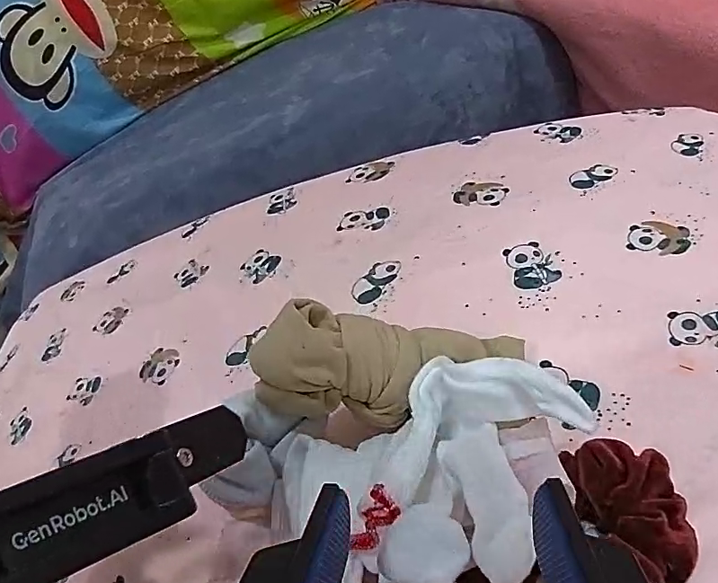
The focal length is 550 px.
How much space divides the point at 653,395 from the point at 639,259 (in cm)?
8.3

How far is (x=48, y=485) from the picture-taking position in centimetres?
9.3

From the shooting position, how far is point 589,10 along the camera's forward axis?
496mm

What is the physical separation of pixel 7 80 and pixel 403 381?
2.659ft

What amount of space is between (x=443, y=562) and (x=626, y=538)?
0.197 ft

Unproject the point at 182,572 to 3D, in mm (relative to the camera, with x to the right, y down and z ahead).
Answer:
(-83, 121, 217)

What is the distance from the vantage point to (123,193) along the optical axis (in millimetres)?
578

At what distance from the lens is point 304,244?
1.177 feet

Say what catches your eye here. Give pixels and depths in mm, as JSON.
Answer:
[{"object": "white glove", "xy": [465, 478], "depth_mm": 154}]

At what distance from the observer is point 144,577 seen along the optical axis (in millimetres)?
222

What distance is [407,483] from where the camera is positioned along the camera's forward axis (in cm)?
16.0

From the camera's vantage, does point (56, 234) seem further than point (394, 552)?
Yes

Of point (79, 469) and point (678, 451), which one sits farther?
point (678, 451)

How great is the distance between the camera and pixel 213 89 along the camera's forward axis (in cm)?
80.1

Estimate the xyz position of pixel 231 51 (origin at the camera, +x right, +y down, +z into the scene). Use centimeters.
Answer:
(-21.8, -39.6, 84.4)

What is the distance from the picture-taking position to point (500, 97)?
62.6cm

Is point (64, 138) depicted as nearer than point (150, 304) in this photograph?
No

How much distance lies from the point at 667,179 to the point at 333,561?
0.294 meters
